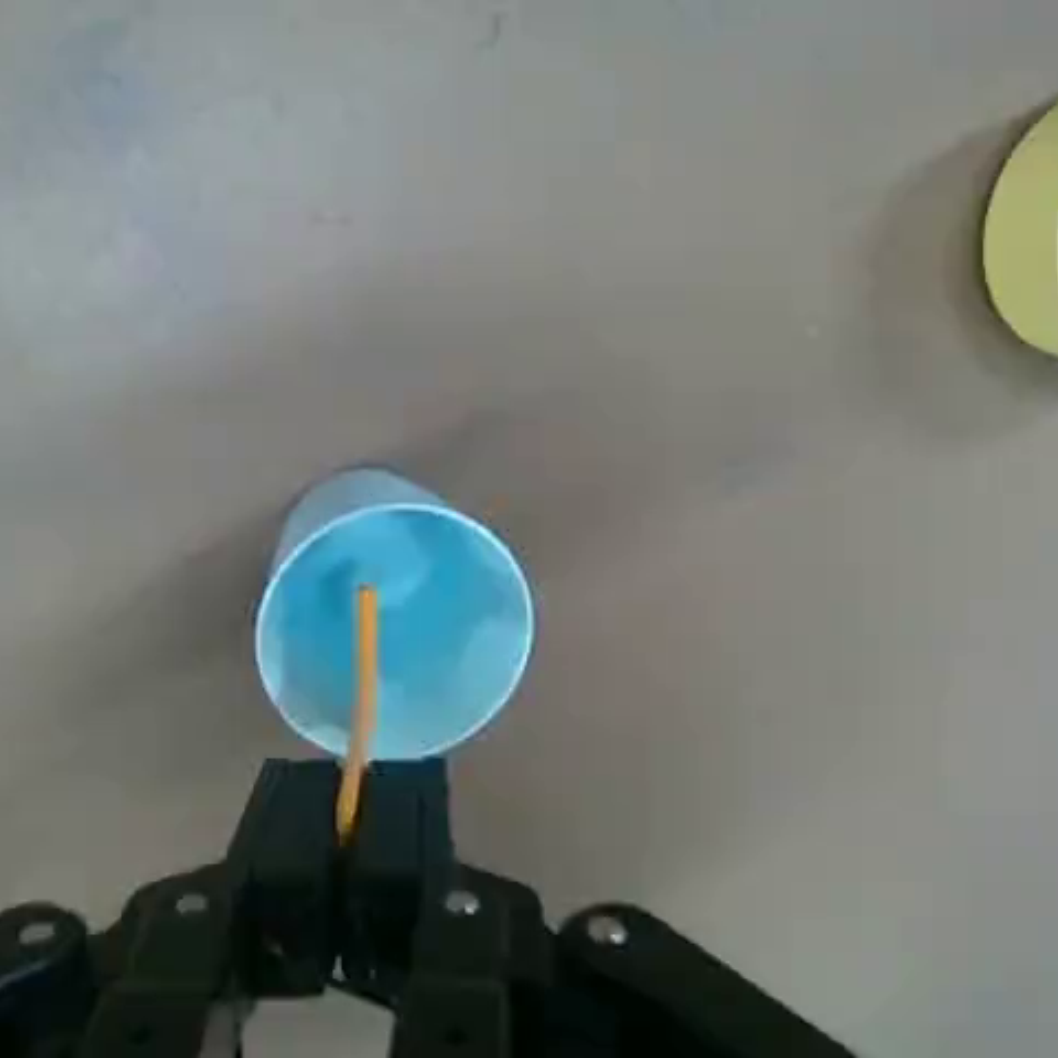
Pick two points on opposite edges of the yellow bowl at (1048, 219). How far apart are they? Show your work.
True size ≈ 8.1 cm
Opposite edges: (1045, 115), (1045, 351)
Size in the image = 351 - 115 = 236 px
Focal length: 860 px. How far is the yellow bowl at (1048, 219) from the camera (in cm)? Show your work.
Depth = focal length * true size / size in the image = 860 * 8.1 / 236 = 29.5 cm
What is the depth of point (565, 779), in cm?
35.0
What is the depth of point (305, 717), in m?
0.240
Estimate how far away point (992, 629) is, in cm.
36.9
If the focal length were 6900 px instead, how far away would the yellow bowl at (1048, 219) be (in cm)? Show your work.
Depth = focal length * true size / size in the image = 6900 * 8.1 / 236 = 236.8 cm
